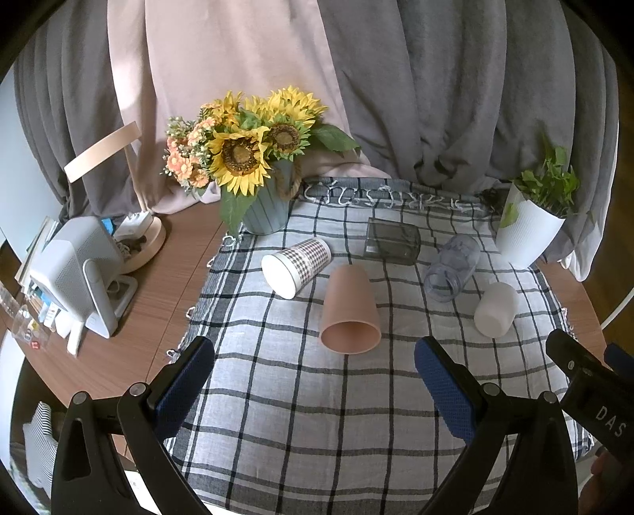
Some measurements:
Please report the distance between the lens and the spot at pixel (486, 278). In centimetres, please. 37.3 centimetres
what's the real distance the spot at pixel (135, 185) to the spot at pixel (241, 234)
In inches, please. 13.4 inches
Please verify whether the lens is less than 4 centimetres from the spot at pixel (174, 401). no
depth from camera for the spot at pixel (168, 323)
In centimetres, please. 34.7 centimetres
